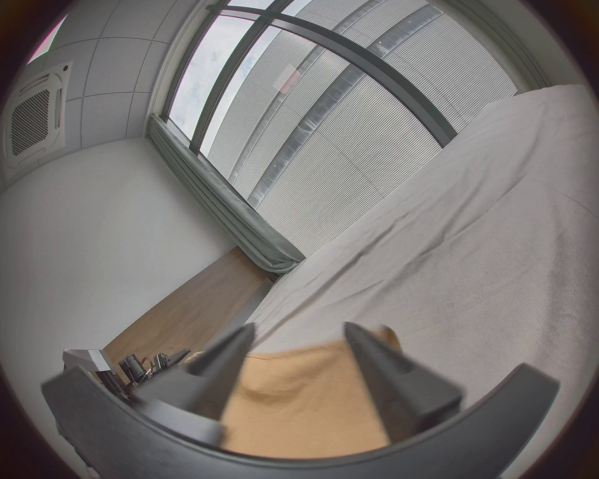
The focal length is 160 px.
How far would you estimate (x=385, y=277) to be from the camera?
31.3 centimetres

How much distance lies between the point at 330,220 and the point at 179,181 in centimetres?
160.5

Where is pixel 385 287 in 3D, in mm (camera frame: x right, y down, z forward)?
(170, 94, 290)

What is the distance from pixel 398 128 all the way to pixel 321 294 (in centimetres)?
103.3

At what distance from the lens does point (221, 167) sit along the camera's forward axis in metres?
1.322

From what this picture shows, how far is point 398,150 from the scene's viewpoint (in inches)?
32.16

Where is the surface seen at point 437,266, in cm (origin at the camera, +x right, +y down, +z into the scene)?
(22.6, 4.4, 21.1)

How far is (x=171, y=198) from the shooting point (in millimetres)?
1267

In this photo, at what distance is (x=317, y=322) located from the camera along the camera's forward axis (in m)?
0.381

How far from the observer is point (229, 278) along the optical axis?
1165mm

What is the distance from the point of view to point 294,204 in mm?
1203

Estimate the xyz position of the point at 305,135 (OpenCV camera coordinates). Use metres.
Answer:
(0.040, -0.707, 0.986)

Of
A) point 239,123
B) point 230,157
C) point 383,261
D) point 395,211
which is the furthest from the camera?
point 230,157

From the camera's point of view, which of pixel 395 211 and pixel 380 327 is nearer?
pixel 380 327

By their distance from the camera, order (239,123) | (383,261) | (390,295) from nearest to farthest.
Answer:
(390,295) → (383,261) → (239,123)

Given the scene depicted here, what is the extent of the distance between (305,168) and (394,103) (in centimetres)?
72.4

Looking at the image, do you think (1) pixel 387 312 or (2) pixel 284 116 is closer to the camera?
(1) pixel 387 312

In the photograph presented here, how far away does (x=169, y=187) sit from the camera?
1316 mm

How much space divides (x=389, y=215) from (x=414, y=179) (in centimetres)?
27.9

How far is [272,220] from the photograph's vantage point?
4.378 ft

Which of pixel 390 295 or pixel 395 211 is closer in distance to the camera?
pixel 390 295

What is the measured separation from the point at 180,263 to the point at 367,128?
157.7 cm

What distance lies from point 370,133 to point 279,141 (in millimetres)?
630
